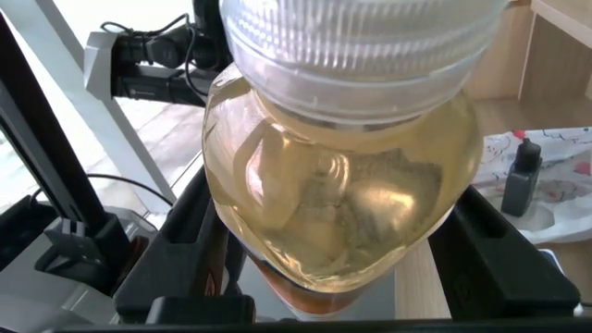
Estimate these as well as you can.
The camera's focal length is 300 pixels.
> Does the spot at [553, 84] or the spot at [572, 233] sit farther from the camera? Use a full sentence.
Looking at the spot at [553, 84] and the spot at [572, 233], the one further back is the spot at [553, 84].
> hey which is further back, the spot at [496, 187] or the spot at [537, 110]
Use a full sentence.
Comparing the spot at [537, 110] and the spot at [496, 187], the more distant object is the spot at [537, 110].
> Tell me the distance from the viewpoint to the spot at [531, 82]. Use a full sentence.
The spot at [531, 82] has a depth from the camera of 30.7 in.
